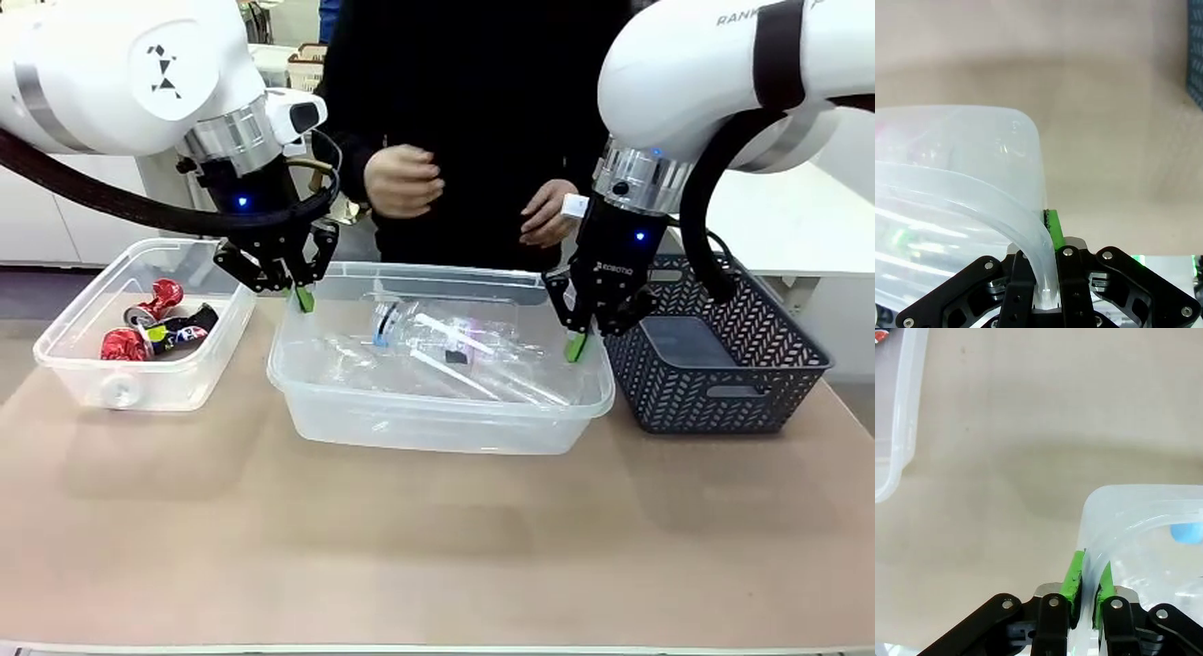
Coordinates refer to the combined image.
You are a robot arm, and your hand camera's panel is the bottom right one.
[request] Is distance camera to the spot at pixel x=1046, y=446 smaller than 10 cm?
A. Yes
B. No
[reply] B. No
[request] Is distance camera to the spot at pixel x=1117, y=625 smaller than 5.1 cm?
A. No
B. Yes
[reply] A. No
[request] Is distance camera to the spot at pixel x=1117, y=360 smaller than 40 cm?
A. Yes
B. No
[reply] A. Yes
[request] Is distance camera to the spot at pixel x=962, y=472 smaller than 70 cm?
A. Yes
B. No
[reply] A. Yes
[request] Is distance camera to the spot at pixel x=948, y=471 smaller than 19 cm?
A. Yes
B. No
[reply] B. No
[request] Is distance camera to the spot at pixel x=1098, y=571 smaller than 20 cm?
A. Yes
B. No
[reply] A. Yes
